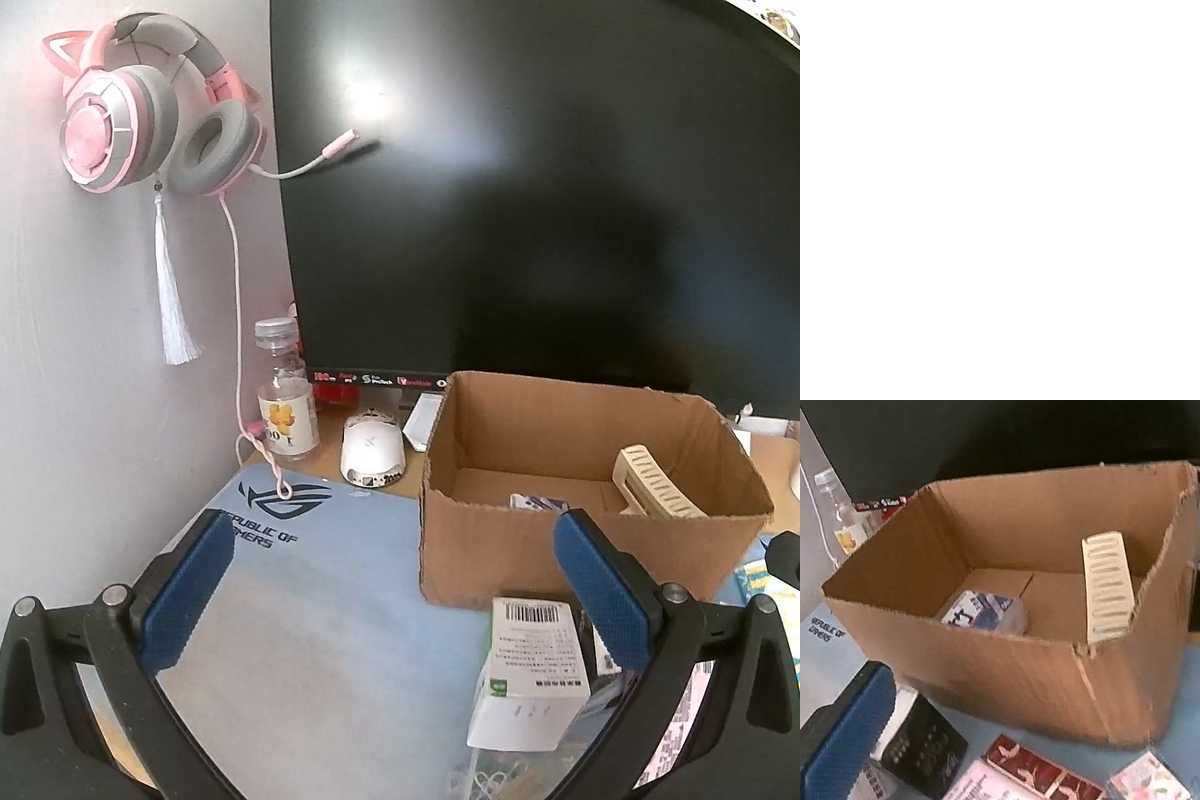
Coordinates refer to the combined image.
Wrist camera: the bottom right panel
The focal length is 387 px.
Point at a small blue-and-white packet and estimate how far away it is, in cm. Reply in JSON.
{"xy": [984, 611], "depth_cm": 28.0}
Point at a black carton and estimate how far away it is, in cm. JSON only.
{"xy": [928, 749], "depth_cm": 18.9}
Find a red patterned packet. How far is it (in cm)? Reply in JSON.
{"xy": [1043, 774], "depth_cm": 17.9}
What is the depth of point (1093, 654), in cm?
13.2
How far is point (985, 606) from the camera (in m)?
0.286
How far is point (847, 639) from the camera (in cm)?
35.7
